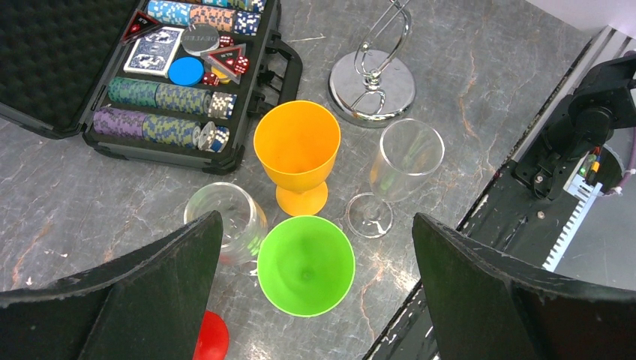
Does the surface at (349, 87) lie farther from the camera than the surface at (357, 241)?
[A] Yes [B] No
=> A
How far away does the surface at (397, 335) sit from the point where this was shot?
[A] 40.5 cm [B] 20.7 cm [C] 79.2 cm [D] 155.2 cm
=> A
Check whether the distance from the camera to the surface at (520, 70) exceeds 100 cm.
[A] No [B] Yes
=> A
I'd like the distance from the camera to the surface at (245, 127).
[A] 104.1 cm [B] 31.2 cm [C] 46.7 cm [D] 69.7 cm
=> C
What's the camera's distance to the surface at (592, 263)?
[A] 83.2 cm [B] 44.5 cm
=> B
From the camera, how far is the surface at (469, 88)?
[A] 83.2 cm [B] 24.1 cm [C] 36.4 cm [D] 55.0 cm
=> D
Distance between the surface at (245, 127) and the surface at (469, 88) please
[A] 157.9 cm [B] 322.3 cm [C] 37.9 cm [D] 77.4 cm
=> C
